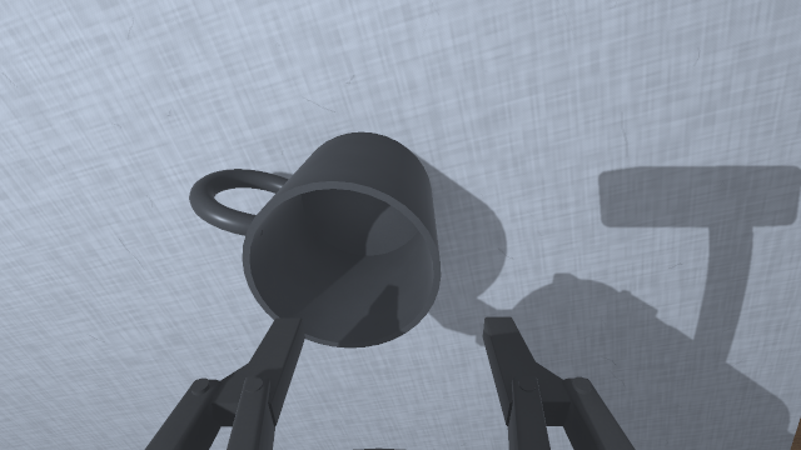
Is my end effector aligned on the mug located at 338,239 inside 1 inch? no
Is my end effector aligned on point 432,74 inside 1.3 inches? no
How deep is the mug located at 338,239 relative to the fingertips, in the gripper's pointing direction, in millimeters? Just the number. 102
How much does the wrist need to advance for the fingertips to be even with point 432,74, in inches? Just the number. 4.1
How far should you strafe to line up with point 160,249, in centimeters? left: 15.9
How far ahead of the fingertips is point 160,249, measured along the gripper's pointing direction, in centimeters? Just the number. 10.9
